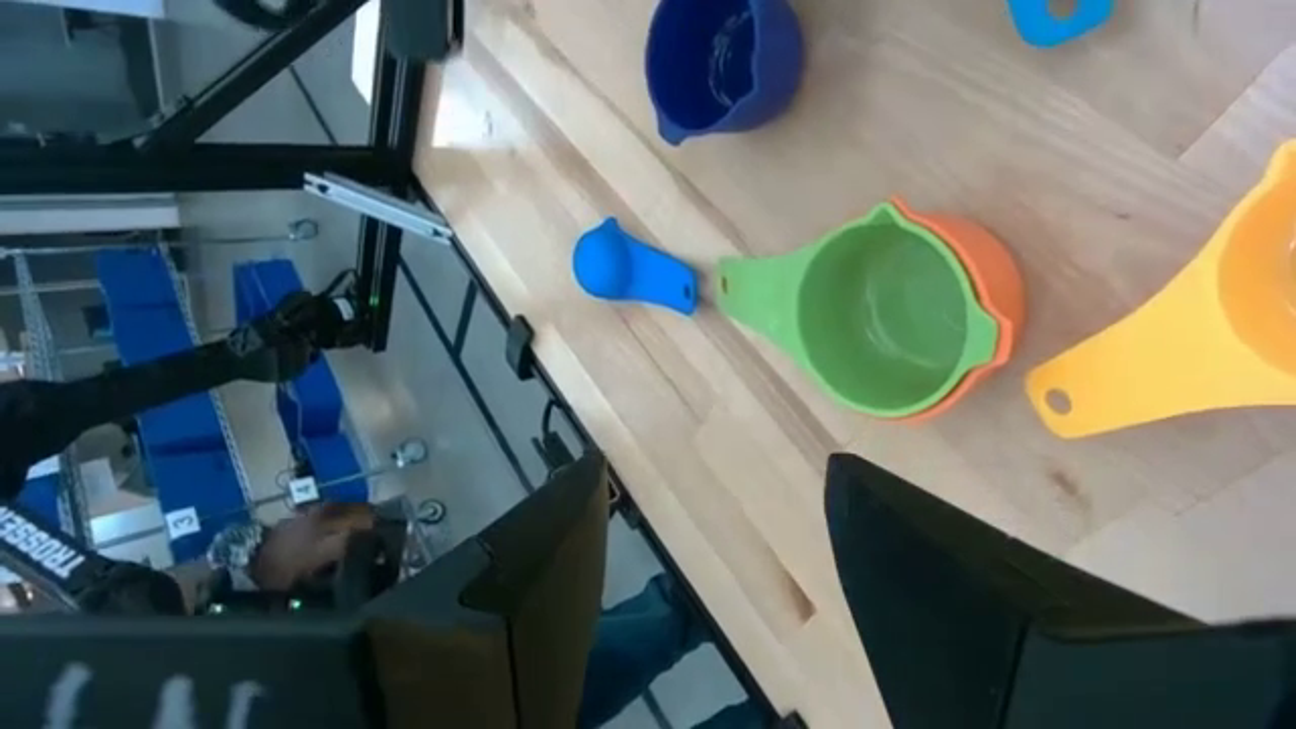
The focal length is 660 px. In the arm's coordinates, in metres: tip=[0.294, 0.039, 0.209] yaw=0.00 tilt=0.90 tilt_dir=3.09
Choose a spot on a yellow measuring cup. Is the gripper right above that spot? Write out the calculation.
Yellow measuring cup: at (1195, 355)
Going straight down, the gripper lands at: (1105, 320)
Error right in the picture ≈ 0.026 m
Error up in the picture ≈ -0.005 m
Picture right, in the arm's axes = (cos(yaw), sin(yaw)) = (cos(0.00), sin(0.00)) = (1.000, 0.000)
Picture up, in the arm's axes = (-sin(yaw), cos(yaw)) = (0.000, 1.000)
Move = error right × picture right + error up × picture up = 0.026 × (1.000, 0.000) + (-0.005) × (0.000, 1.000) = (0.026, -0.005) m
New position = tip + move = (0.294, 0.039) + (0.026, -0.005) = (0.320, 0.034) m
Distance to move = √(0.026² + (-0.005)²) = 0.026 m
Lined up (within 0.02 m)? 0.026 ≥ 0.02, so no
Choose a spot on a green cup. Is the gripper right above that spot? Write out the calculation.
Green cup: at (861, 302)
Going straight down, the gripper lands at: (1105, 320)
Error right in the picture ≈ -0.100 m
Error up in the picture ≈ -0.013 m, ignoring height (the point only appears above the landing spot because of the viewpoint)
Picture right, in the arm's axes = (cos(yaw), sin(yaw)) = (cos(0.00), sin(0.00)) = (1.000, 0.000)
Picture up, in the arm's axes = (-sin(yaw), cos(yaw)) = (0.000, 1.000)
Move = error right × picture right + error up × picture up = -0.100 × (1.000, 0.000) + (-0.013) × (0.000, 1.000) = (-0.100, -0.013) m
New position = tip + move = (0.294, 0.039) + (-0.100, -0.013) = (0.194, 0.026) m
Distance to move = √((-0.100)² + (-0.013)²) = 0.101 m
Lined up (within 0.02 m)? 0.101 ≥ 0.02, so no
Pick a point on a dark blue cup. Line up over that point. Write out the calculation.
Dark blue cup: at (725, 53)
Going straight down, the gripper lands at: (1105, 320)
Error right in the picture ≈ -0.207 m
Error up in the picture ≈ 0.103 m
Picture right, in the arm's axes = (cos(yaw), sin(yaw)) = (cos(0.00), sin(0.00)) = (1.000, 0.000)
Picture up, in the arm's axes = (-sin(yaw), cos(yaw)) = (0.000, 1.000)
Move = error right × picture right + error up × picture up = -0.207 × (1.000, 0.000) + 0.103 × (0.000, 1.000) = (-0.207, 0.103) m
New position = tip + move = (0.294, 0.039) + (-0.207, 0.103) = (0.087, 0.142) m
Distance to move = √((-0.207)² + 0.103²) = 0.231 m
Lined up already (within 0.02 m)? 0.231 ≥ 0.02, so no
